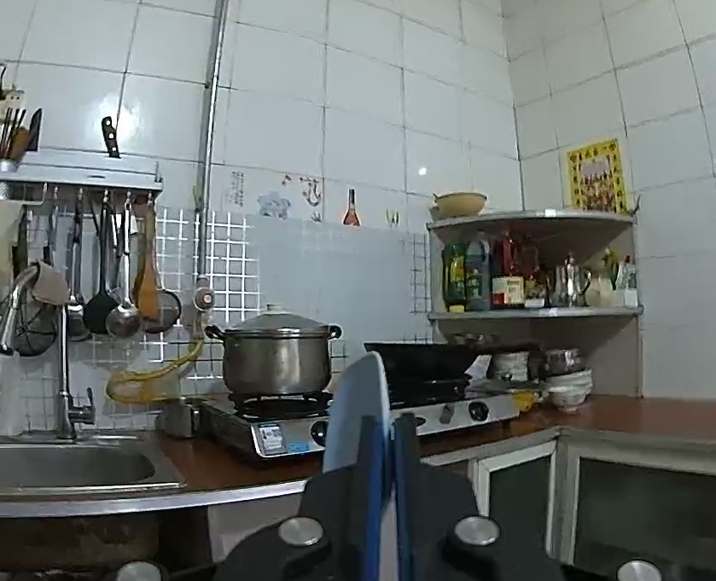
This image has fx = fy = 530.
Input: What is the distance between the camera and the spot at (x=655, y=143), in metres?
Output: 1.61
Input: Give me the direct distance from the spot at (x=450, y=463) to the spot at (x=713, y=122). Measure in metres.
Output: 1.41
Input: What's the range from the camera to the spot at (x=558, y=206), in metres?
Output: 1.99
